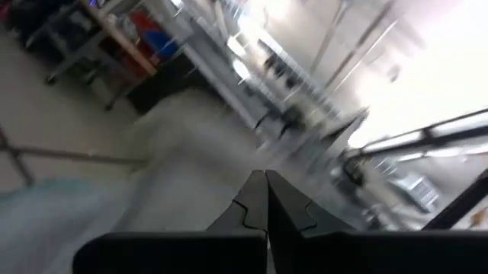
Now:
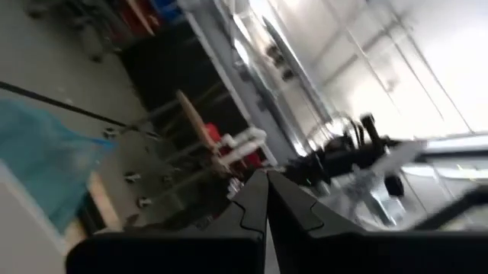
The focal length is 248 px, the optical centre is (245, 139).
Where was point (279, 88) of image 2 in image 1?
[283, 98]
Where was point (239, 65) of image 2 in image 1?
[240, 83]
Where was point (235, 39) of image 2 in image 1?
[233, 60]
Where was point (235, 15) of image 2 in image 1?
[230, 36]
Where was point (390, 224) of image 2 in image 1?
[425, 212]
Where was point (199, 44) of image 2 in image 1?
[199, 71]
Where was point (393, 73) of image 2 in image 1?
[391, 61]
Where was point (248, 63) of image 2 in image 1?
[248, 80]
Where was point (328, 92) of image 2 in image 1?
[332, 91]
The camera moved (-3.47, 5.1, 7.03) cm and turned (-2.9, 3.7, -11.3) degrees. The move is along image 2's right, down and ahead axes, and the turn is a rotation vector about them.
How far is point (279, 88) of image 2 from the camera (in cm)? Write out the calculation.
In image 1: (283, 98)
Lens distortion: small
Corrected for the turn = (283, 98) rotated by (2.9, -3.7, 11.3) degrees = (276, 92)
Disparity in y = 92 − 88 = 4 px, too small to triangulate
Estimated depth ≈ 504.7 cm
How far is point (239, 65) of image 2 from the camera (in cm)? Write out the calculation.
In image 1: (240, 83)
Lens distortion: small
Corrected for the turn = (240, 83) rotated by (2.9, -3.7, 11.3) degrees = (236, 68)
Disparity in x = 236 − 239 = -3 px, too small to triangulate
Estimated depth ≈ 530.5 cm
